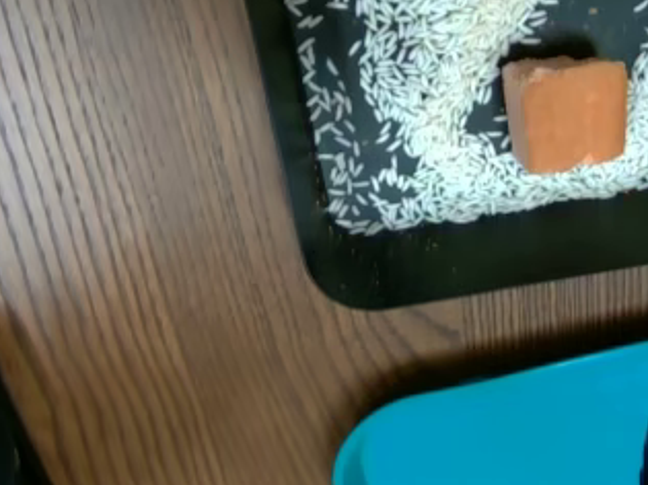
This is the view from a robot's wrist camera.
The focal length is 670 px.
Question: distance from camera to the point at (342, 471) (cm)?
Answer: Approximately 31.5 cm

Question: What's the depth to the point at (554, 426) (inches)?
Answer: Approximately 12.6 in

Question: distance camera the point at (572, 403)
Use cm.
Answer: Approximately 31.3 cm

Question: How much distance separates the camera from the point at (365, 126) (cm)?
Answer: Approximately 24.5 cm

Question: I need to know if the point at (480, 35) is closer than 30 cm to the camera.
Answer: Yes

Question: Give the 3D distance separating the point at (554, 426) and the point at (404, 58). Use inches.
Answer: Approximately 7.5 in

